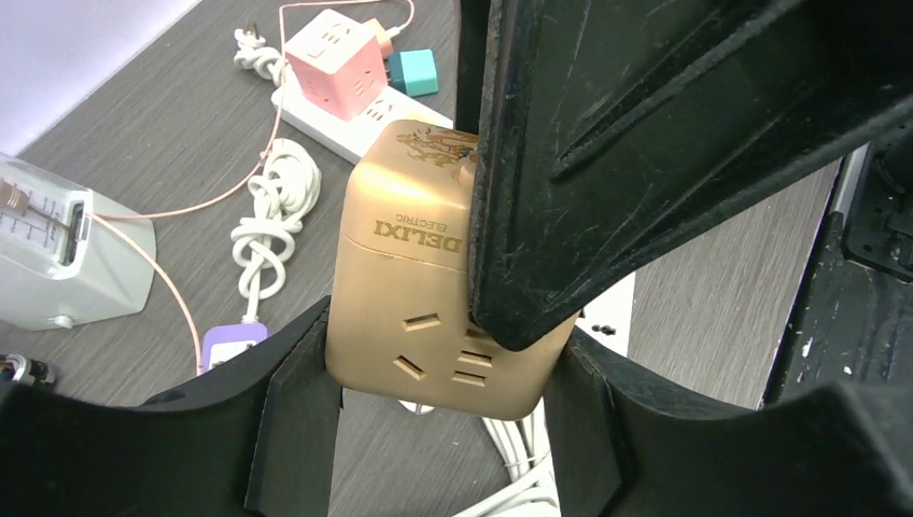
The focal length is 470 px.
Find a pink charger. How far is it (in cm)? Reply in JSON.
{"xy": [334, 56], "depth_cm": 38.0}
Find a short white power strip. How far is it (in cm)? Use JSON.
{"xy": [347, 137], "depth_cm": 41.9}
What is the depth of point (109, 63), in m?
0.522
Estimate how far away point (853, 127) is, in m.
0.067
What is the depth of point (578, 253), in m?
0.083
